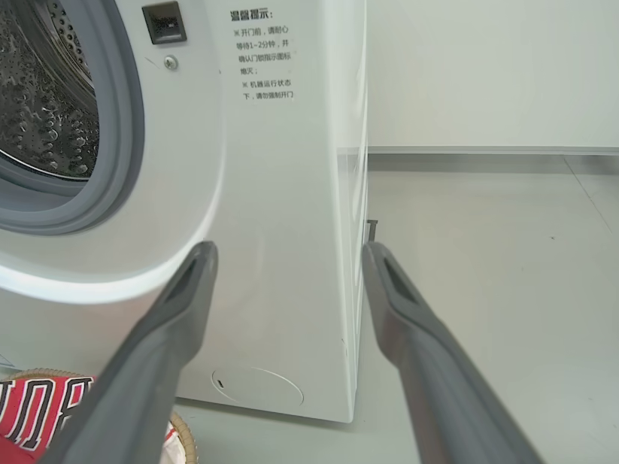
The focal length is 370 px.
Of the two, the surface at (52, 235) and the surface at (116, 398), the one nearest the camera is the surface at (116, 398).
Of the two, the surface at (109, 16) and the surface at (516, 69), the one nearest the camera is the surface at (109, 16).
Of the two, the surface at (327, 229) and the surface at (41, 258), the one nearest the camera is the surface at (327, 229).
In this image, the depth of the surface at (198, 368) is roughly forty-one centimetres.
